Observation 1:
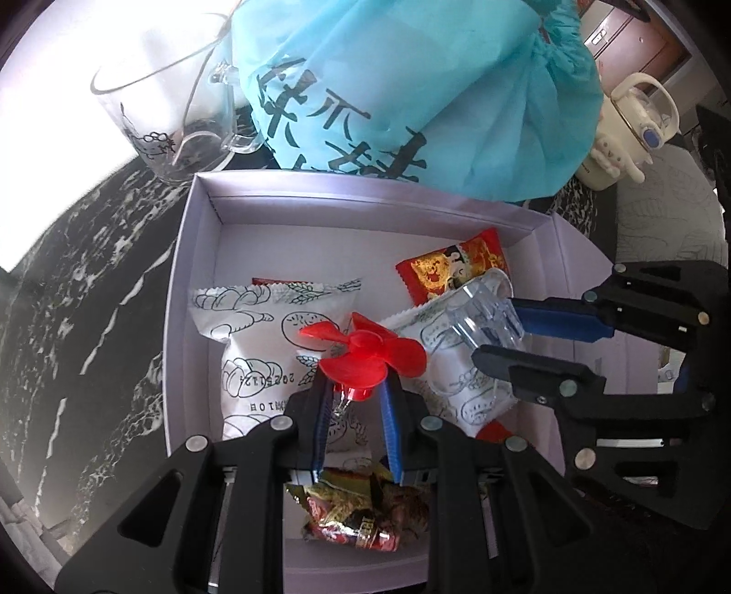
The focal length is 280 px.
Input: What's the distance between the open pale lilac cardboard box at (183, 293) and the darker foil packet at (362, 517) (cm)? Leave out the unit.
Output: 14.2
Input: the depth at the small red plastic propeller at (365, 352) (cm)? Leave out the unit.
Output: 11.1
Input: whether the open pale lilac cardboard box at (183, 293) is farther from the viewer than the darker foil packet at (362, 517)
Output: Yes.
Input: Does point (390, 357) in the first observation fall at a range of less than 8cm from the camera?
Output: No.
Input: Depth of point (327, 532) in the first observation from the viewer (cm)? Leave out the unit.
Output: 9.9
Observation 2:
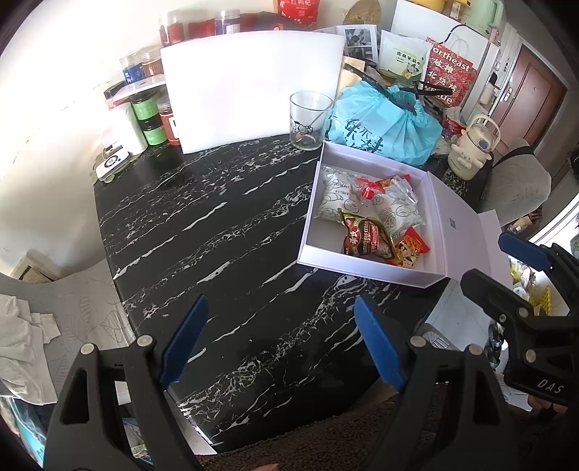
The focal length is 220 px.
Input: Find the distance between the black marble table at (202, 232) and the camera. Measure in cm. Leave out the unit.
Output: 36.2
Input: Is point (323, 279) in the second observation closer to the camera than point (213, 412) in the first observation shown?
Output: No.
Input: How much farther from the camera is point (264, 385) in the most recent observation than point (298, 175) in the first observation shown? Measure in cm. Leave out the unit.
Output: 11.8
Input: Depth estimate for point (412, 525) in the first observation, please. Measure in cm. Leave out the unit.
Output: 11.3
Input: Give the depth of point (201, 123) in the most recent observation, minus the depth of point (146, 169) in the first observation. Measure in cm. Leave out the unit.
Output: 23.7
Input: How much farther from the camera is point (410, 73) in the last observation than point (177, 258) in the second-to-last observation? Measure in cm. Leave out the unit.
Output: 37.6
